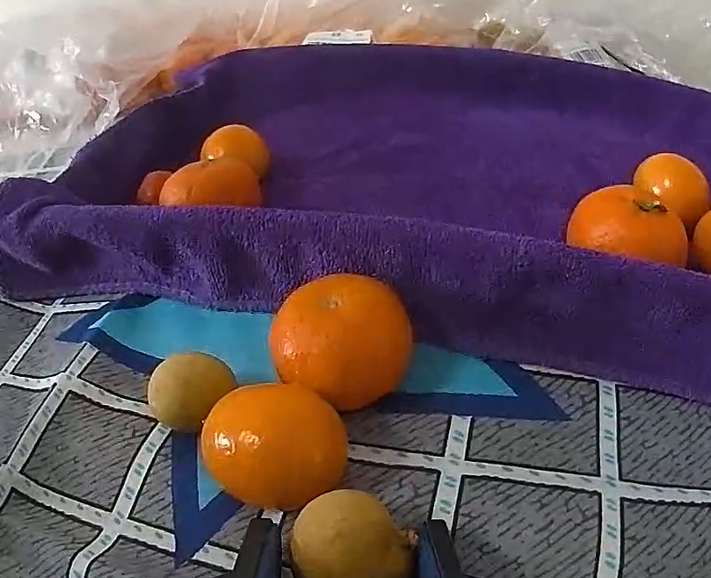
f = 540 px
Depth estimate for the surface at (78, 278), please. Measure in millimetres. 200 mm.
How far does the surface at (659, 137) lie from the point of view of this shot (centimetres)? 26.8 cm.
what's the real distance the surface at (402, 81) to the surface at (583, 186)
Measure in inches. 5.4 in.
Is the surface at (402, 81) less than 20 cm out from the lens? No.
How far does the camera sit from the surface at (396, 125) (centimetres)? 28.8 cm.
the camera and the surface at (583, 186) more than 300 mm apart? No.
